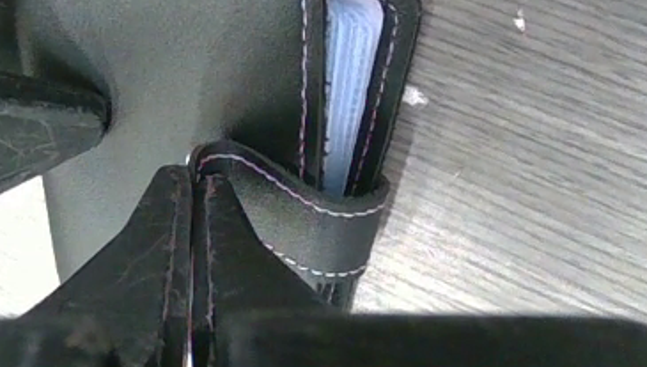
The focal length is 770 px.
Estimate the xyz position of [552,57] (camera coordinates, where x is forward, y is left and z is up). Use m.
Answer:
(0.135, -0.038, 0.022)

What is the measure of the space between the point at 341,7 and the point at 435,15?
17 mm

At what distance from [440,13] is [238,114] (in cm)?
4.2

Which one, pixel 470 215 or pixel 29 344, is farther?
pixel 470 215

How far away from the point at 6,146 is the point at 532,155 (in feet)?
0.334

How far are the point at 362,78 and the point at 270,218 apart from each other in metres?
0.035

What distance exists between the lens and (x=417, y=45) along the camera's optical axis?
0.142 m

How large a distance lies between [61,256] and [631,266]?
13.1 cm

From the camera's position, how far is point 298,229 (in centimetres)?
15.7

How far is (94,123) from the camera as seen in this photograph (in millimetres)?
156

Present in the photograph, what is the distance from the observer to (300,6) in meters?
0.131

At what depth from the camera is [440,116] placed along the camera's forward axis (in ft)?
0.490

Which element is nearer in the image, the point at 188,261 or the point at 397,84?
the point at 188,261

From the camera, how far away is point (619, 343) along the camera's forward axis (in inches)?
1.45

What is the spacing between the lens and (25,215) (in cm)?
21.6

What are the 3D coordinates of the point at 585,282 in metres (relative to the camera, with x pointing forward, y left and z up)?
(0.159, -0.050, -0.019)

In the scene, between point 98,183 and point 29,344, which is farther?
point 98,183

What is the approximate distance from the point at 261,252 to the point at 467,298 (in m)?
0.082

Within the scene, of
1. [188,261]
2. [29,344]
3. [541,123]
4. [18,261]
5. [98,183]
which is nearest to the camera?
[29,344]

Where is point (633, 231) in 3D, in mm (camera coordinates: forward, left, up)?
(149, -55, -8)

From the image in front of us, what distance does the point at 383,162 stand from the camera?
15.6cm

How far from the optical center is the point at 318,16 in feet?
0.434

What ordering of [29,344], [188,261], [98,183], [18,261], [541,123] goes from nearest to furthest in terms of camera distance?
[29,344] → [188,261] → [541,123] → [98,183] → [18,261]
